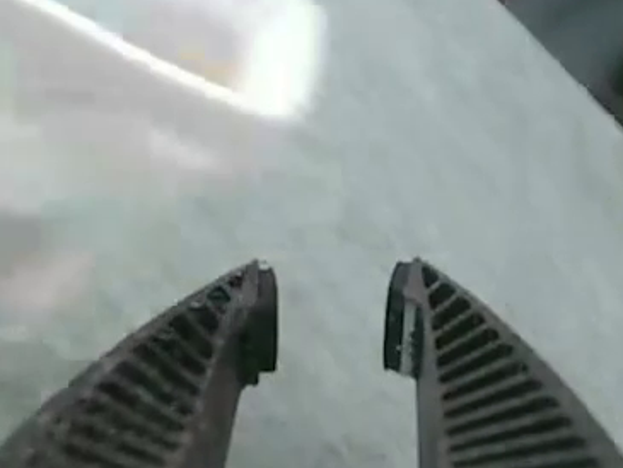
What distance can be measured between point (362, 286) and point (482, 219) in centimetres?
9.6

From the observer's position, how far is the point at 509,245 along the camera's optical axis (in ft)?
1.54

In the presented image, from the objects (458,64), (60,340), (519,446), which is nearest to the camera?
(519,446)

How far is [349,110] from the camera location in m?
0.47

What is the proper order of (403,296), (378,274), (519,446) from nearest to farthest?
(519,446) < (403,296) < (378,274)

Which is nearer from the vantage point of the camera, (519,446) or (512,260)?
(519,446)

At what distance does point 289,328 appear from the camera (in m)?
0.40

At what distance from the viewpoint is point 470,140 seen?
1.623ft

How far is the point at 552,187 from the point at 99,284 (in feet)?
0.95

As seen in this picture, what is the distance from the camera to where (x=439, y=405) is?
99 millimetres

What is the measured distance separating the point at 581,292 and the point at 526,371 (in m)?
0.39

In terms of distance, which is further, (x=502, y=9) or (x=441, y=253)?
(x=502, y=9)

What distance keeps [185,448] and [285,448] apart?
294 mm

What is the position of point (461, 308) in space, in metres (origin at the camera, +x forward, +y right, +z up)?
(0.122, 0.023, -0.012)

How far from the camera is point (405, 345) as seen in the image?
126mm

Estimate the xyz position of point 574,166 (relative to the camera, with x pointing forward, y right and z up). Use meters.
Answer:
(0.515, 0.177, 0.045)

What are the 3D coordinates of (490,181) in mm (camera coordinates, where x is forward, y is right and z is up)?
(486, 113, 33)

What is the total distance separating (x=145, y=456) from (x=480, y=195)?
1.339ft

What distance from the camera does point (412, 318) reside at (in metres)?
0.12

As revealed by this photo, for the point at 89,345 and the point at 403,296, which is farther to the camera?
the point at 89,345

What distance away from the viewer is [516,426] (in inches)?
3.70

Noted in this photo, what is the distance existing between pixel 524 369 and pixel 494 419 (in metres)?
0.01

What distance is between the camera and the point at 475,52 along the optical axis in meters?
0.53
